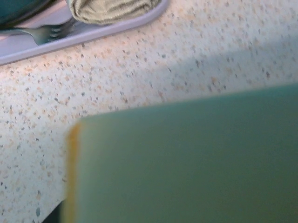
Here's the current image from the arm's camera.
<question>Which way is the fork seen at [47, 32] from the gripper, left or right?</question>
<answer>Left</answer>
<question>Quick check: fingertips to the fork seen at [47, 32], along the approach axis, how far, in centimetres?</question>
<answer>12.0 centimeters</answer>
